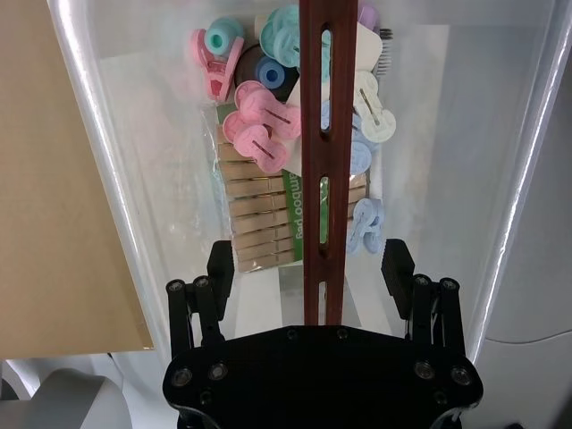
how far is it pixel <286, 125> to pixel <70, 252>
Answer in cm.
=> Estimated: 30.8 centimetres.
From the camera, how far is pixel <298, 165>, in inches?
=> The camera is 11.2 inches from pixel <298, 165>.
